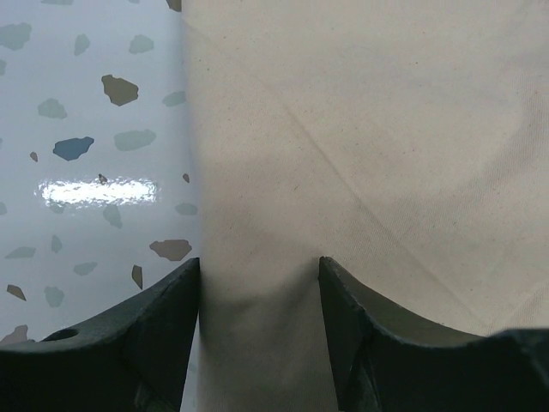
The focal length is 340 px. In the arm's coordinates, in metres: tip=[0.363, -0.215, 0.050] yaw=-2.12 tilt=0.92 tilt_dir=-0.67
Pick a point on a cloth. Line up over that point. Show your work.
Cloth: at (371, 132)
Going straight down, the gripper lands at: (261, 263)
Offset right in the picture ~ 0.053 m
Offset up in the picture ~ 0.063 m
Picture right, in the arm's axes = (cos(yaw), sin(yaw)) = (cos(-2.12), sin(-2.12)) = (-0.522, -0.853)
Picture up, in the arm's axes = (-sin(yaw), cos(yaw)) = (0.853, -0.522)
Move = offset right * picture right + offset up * picture up = 0.053 * (-0.522, -0.853) + 0.063 * (0.853, -0.522) = (0.026, -0.078) m
Goal = tip + move = (0.363, -0.215) + (0.026, -0.078) = (0.389, -0.293) m
Distance to move = sqrt(0.026**2 + (-0.078)**2) = 0.082 m
Lined up already (within 0.02 m)? 0.082 >= 0.02, so no
